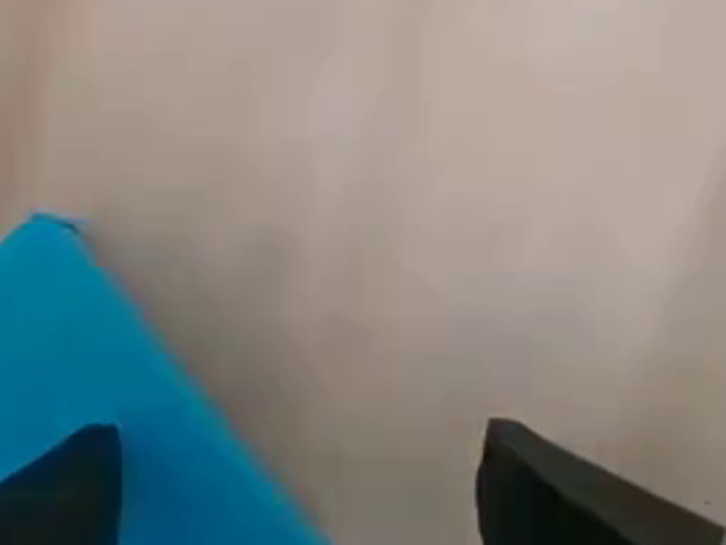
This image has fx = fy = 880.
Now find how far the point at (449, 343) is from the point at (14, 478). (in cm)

roughly 6.1 cm

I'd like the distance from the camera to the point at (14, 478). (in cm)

8.3 cm.

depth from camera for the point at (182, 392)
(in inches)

4.1 in or so.

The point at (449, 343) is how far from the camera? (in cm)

The depth is 12.2 cm.

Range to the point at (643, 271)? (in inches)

I'd say 4.9 in.

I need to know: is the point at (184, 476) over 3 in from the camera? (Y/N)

Y

